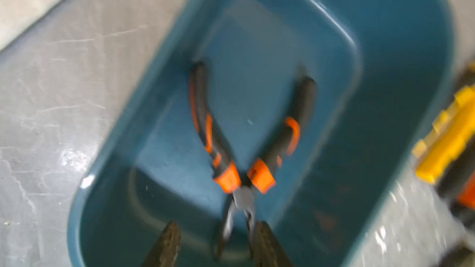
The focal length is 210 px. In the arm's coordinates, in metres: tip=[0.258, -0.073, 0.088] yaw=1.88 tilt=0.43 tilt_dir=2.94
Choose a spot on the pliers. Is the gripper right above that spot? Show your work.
Pliers: pixel (238, 185)
Going straight down, the gripper lands at: (193, 171)
Offset right in the picture ≈ 0.035 m
Offset up in the picture ≈ -0.009 m
Picture right, in the arm's axes = (cos(yaw), sin(yaw)) = (cos(1.88), sin(1.88)) = (-0.304, 0.953)
Picture up, in the arm's axes = (-sin(yaw), cos(yaw)) = (-0.953, -0.304)
Move = offset right × picture right + offset up × picture up = 0.035 × (-0.304, 0.953) + (-0.009) × (-0.953, -0.304) = (-0.002, 0.036) m
Target = tip + move = (0.258, -0.073) + (-0.002, 0.036) = (0.256, -0.037) m
Distance to move = √((-0.002)² + 0.036²) = 0.036 m
Lined up (within 0.02 m)? 0.036 ≥ 0.02, so no
